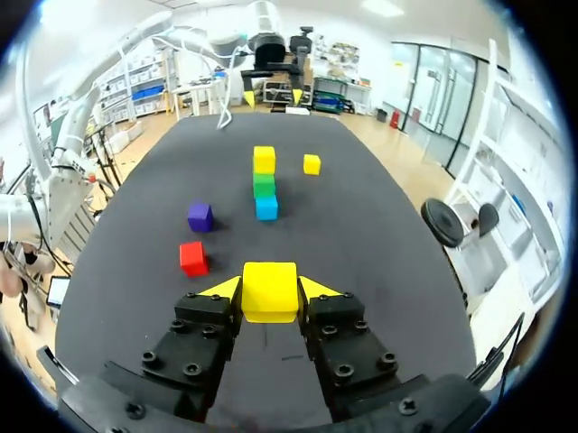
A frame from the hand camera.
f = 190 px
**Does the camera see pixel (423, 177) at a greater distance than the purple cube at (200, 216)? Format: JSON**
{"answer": true}

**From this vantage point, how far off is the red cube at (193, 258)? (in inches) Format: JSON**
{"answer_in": 8.1}

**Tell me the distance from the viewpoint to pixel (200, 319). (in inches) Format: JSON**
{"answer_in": 2.6}

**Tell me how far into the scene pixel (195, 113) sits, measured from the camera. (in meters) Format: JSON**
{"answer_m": 2.588}

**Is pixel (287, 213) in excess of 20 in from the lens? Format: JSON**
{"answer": false}

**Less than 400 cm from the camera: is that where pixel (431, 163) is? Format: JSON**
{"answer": true}

